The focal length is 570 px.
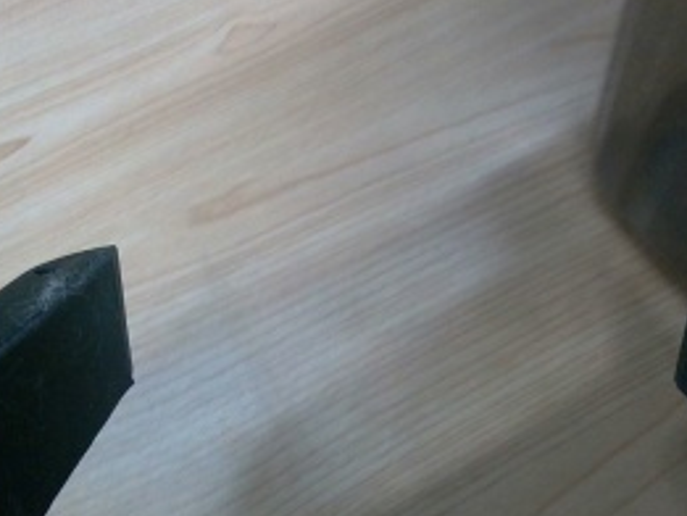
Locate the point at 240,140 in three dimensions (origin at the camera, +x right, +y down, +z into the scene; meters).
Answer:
(-0.029, -0.034, 0.164)

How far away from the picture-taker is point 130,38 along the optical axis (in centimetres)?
19.0

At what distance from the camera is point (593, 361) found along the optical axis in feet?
0.409

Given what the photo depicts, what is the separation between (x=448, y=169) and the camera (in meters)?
0.152

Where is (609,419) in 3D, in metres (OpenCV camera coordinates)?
(0.056, 0.034, 0.119)

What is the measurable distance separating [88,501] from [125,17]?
154 mm

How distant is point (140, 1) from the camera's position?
19.8 centimetres

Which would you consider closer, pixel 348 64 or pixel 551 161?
pixel 551 161

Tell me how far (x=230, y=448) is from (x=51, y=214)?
0.085 meters

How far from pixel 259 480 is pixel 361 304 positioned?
4.5 cm

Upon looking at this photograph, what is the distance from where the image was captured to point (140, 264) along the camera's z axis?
148 mm

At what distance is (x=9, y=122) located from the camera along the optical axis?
177mm

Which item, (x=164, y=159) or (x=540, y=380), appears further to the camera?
(x=164, y=159)

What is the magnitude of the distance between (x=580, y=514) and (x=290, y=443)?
60 millimetres

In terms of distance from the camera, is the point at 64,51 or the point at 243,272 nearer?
the point at 243,272

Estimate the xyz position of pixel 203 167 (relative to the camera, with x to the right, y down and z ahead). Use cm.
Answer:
(-3.9, -2.6, 16.1)

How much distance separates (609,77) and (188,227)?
126 millimetres

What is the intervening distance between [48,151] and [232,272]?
74 millimetres

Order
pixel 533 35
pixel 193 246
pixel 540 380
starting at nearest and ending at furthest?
pixel 540 380
pixel 193 246
pixel 533 35

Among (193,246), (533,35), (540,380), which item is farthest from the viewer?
(533,35)

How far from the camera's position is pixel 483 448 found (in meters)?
0.119

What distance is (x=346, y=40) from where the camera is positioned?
0.179 m

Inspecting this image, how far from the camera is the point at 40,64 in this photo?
0.188 m
